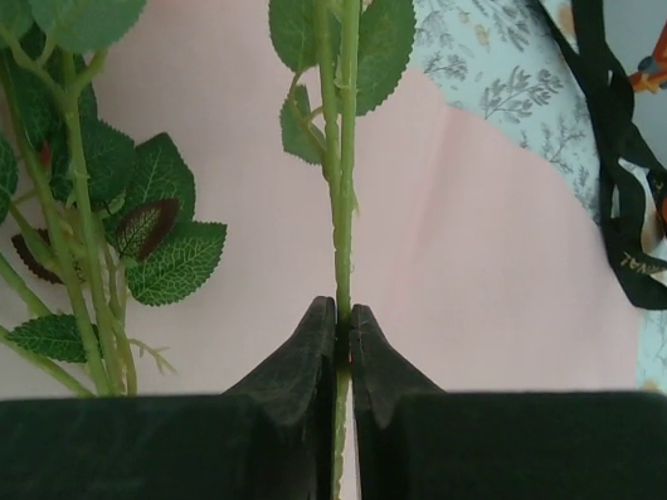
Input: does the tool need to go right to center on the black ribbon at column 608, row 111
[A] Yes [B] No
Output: A
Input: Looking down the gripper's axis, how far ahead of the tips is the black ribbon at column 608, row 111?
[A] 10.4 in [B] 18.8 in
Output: A
